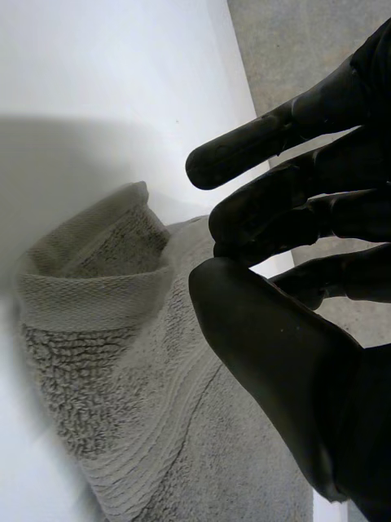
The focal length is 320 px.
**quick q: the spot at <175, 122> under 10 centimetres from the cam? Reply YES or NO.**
NO

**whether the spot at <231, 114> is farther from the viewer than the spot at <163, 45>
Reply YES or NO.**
YES

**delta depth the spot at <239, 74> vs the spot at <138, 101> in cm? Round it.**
28 centimetres

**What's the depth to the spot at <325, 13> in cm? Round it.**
53 centimetres

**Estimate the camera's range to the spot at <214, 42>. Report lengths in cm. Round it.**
47 centimetres

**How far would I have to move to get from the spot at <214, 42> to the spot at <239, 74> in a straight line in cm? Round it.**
10 centimetres

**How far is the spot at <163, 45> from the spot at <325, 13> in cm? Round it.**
36 centimetres

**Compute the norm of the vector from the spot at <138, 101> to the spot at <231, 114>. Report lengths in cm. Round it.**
24 centimetres

